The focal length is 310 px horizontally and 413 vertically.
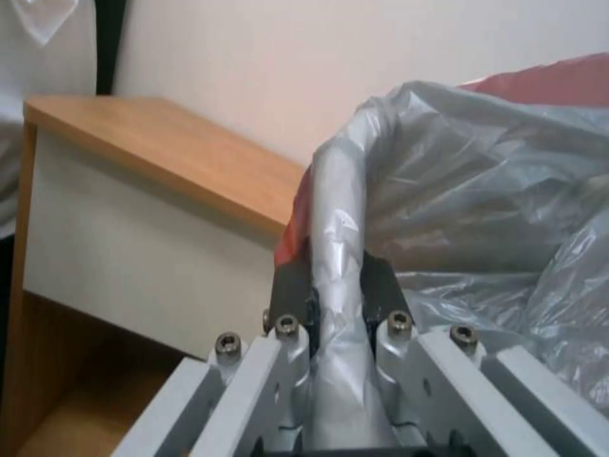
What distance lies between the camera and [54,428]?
47.7cm

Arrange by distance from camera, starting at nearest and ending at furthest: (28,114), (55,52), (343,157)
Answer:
(343,157) → (28,114) → (55,52)

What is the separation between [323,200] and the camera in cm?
13.7

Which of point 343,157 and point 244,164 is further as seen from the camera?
point 244,164

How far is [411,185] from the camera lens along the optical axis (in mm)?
181

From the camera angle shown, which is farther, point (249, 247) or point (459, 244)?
point (249, 247)

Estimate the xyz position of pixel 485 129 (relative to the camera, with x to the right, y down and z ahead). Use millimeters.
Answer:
(102, -42, 172)

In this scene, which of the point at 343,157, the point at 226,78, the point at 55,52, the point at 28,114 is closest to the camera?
the point at 343,157

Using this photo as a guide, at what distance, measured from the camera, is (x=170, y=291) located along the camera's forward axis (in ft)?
1.255

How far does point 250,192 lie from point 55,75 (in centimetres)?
33.3

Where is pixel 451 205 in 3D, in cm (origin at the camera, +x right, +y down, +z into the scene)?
(8.8, -1.1, 18.3)

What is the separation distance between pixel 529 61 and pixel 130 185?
0.762m

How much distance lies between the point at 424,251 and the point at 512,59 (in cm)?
64.0

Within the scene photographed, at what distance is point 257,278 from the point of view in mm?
372

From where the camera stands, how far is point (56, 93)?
17.97 inches

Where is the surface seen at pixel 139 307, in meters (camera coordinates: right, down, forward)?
(-0.207, 0.073, 0.387)

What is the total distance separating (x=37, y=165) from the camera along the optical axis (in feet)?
1.118

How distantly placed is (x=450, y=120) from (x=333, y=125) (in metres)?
0.520

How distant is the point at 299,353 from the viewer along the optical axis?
100 mm

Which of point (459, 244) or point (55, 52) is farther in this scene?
point (55, 52)

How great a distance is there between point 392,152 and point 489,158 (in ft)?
0.189

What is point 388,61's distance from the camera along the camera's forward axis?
64.1 centimetres

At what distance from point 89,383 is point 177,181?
16.24 inches
